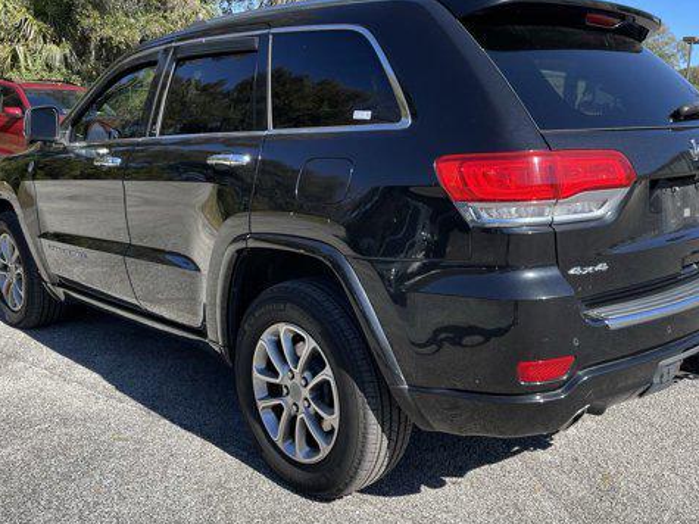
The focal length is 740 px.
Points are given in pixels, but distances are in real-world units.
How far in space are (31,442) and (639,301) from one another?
2741 millimetres

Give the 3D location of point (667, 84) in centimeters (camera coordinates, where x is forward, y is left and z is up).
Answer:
(308, -135, 75)

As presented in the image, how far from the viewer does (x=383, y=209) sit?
2483 mm

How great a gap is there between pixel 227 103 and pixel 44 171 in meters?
1.81

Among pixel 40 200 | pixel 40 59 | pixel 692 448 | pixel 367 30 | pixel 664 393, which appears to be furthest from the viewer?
pixel 40 59

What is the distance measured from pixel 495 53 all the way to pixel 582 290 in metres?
0.88

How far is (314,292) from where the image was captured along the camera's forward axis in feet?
9.14

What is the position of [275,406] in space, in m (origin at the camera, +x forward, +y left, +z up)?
(3.12, 0.31, -0.61)

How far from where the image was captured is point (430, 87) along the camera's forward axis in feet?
8.23

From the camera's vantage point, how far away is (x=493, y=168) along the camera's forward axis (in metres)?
2.29

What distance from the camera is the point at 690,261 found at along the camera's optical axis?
9.30 feet

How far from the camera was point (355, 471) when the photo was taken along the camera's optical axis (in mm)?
2753

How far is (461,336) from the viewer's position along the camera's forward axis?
235cm

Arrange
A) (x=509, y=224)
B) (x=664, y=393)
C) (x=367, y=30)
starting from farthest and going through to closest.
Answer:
(x=664, y=393) → (x=367, y=30) → (x=509, y=224)

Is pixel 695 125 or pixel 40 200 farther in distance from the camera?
pixel 40 200

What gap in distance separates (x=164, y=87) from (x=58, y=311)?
2.14 metres

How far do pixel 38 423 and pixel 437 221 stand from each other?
2.41 m

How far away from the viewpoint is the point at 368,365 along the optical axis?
8.68ft

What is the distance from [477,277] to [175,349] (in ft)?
9.53

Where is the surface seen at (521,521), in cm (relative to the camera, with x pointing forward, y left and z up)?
(274, -64, -97)

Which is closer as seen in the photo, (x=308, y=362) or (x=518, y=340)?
(x=518, y=340)

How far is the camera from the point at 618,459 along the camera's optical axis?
3.19 metres
